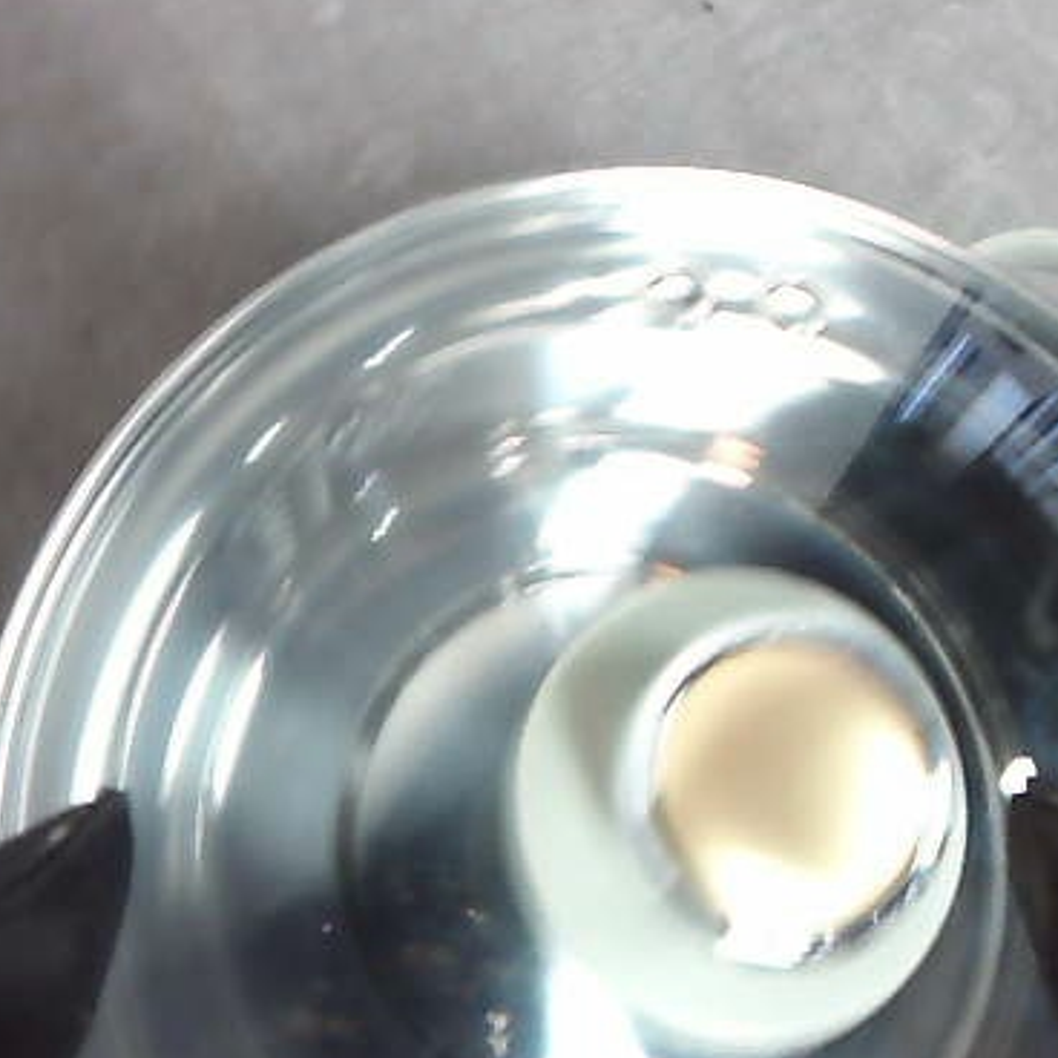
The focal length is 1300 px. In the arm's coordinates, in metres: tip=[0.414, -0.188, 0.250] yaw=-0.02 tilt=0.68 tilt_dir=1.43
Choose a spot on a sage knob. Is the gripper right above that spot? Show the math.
Sage knob: pixel (748, 794)
Spot straight below the gripper: (532, 881)
Offset right in the picture ≈ 0.028 m
Offset up in the picture ≈ 0.010 m
Picture right, in the arm's axes = (cos(yaw), sin(yaw)) = (cos(-0.02), sin(-0.02)) = (1.000, -0.020)
Picture up, in the arm's axes = (-sin(yaw), cos(yaw)) = (0.020, 1.000)
Move = offset right × picture right + offset up × picture up = 0.028 × (1.000, -0.020) + 0.010 × (0.020, 1.000) = (0.028, 0.009) m
Target = tip + move = (0.414, -0.188) + (0.028, 0.009) = (0.442, -0.179) m
Length of the move = √(0.028² + 0.009²) = 0.029 m
Lined up (within 0.02 m)? 0.029 ≥ 0.02, so no
